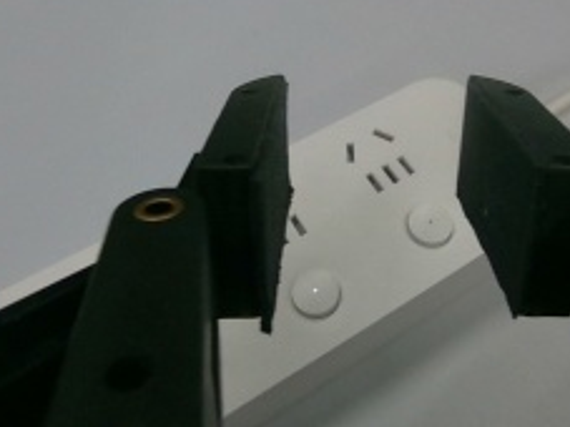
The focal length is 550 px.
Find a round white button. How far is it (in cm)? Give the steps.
Position in the image: (315, 290)
Opposite edges: (292, 293), (340, 293)
Span in pixels = 340 − 292 = 48 px
True span ≈ 1.4 cm
Distance from the camera = focal length × true span ÷ span in pixels = 550 × 1.4 ÷ 48 = 16.0 cm
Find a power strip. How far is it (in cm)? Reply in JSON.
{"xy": [380, 252], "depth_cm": 17.2}
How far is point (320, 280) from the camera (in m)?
0.166
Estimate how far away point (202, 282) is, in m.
0.066
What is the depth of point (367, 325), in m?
0.160
